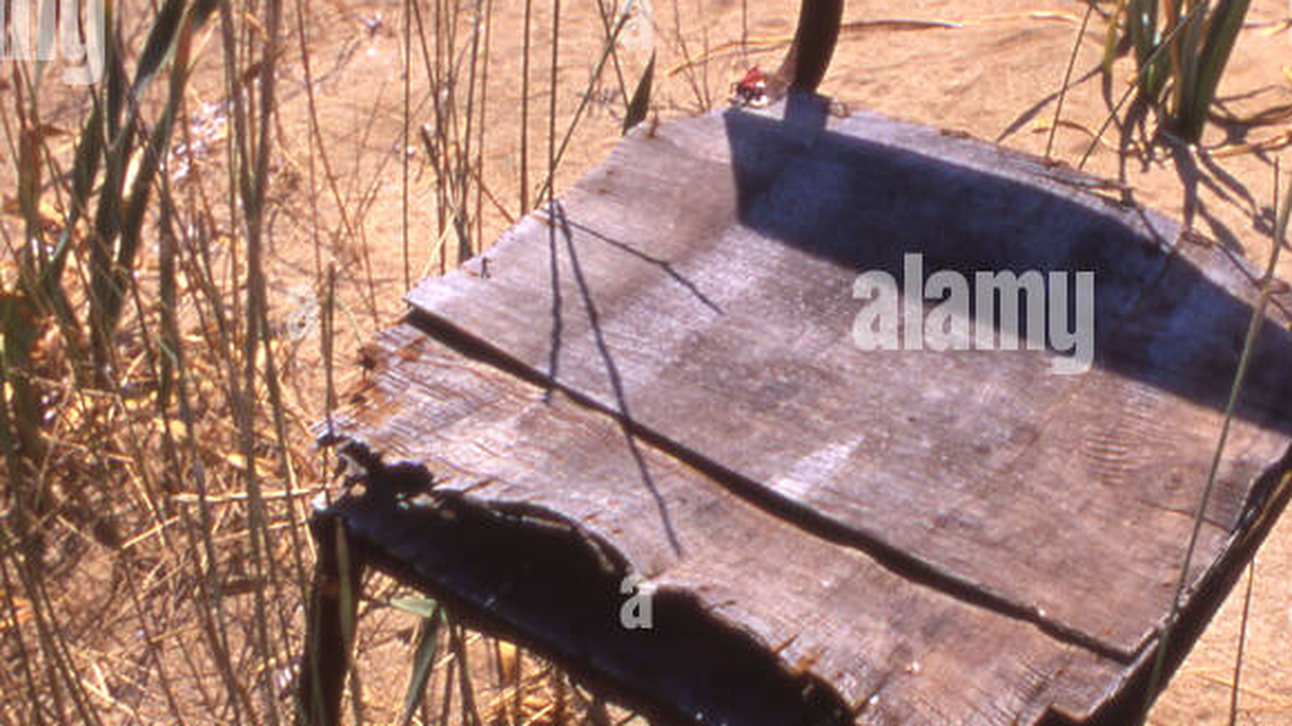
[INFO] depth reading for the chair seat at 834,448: 1070 mm
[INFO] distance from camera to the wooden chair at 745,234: 1172 mm
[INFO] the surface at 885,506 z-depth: 1046 mm
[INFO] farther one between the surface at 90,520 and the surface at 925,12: the surface at 925,12
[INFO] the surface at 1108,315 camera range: 1144 mm
